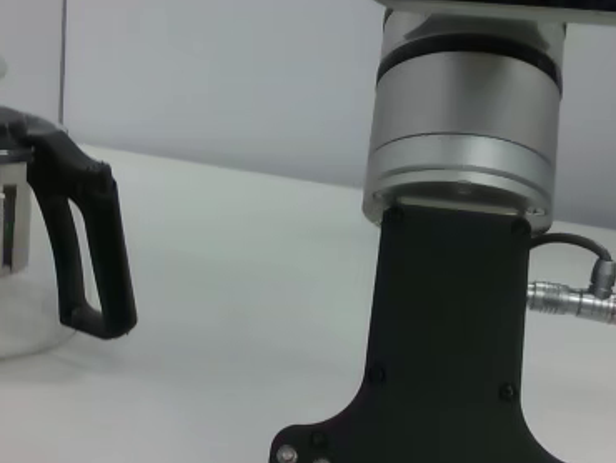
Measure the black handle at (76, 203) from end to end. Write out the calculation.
Physical size ≈ 10.9 cm
Edge pixels: (59, 128), (108, 339)
Apparent size = √((108 - 59)² + (339 - 128)²) = 217 px
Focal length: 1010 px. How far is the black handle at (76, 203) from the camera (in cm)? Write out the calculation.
Distance = focal length · physical size / apparent size = 1010 · 10.9 / 217 = 50.7 cm
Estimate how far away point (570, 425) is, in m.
0.512
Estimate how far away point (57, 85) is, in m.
0.920
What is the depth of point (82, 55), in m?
0.913
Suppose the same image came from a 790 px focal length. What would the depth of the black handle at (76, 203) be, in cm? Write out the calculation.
Distance = focal length · physical size / apparent size = 790 · 10.9 / 217 = 39.7 cm
